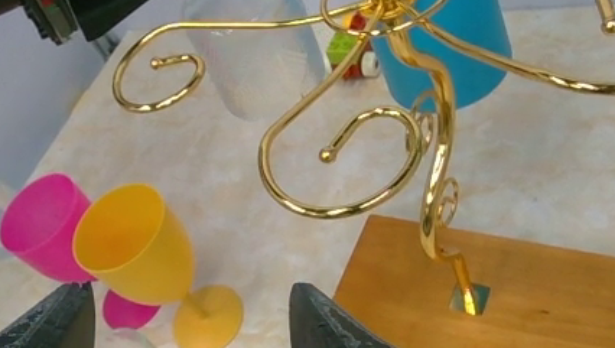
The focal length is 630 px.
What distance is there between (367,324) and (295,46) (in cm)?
25.9

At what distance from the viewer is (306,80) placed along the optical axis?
373 millimetres

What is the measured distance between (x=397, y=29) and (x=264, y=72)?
11.3 cm

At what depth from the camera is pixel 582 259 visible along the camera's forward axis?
19.76 inches

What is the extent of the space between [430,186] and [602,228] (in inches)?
8.74

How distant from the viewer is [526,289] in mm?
500

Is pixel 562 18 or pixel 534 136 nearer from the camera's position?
pixel 534 136

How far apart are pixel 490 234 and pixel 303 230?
170mm

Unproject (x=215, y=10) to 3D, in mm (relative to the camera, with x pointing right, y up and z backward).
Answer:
(-51, 89, -344)

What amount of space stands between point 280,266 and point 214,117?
0.250 metres

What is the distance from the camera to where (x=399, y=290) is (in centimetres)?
52.9

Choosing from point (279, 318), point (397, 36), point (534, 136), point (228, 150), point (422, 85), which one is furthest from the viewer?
point (228, 150)

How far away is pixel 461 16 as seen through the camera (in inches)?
15.03

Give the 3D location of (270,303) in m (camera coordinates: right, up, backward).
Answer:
(-0.036, -0.122, -0.581)

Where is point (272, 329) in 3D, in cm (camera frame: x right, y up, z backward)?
(-3.3, -14.2, -56.5)

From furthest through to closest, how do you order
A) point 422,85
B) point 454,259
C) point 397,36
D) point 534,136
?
point 534,136, point 454,259, point 422,85, point 397,36

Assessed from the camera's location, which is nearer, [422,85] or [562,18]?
[422,85]

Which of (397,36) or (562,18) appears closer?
(397,36)

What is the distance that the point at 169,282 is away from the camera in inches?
19.25

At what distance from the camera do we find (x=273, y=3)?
346 millimetres

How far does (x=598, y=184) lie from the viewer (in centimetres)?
56.3

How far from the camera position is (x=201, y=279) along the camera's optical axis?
626 millimetres

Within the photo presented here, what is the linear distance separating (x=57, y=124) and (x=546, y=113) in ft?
2.250
